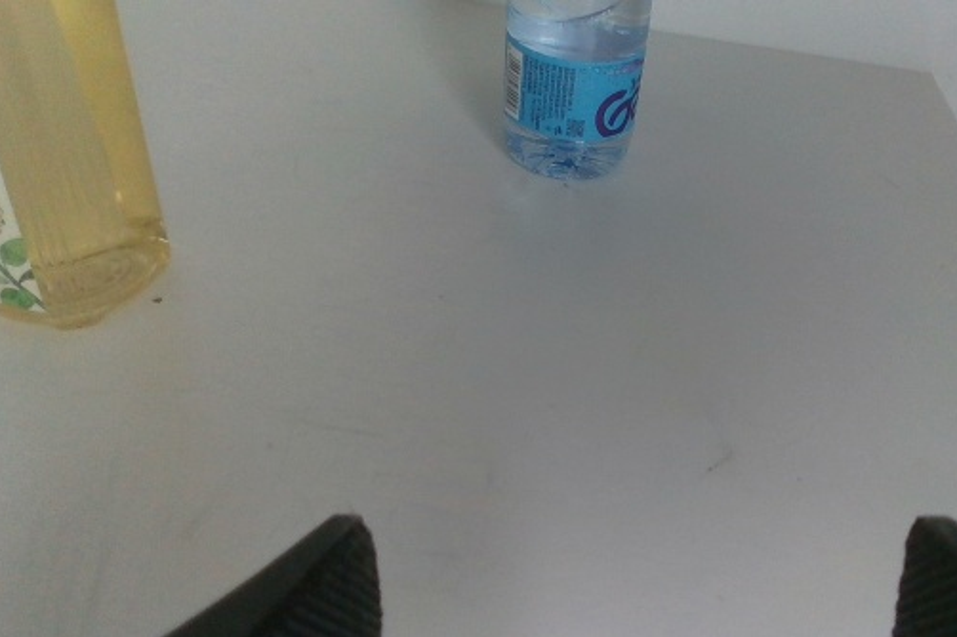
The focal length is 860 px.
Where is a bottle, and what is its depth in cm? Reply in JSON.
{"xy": [574, 39], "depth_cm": 37.5}
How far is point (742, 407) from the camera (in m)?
0.321
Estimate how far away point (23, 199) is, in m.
0.276
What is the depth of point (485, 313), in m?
0.344
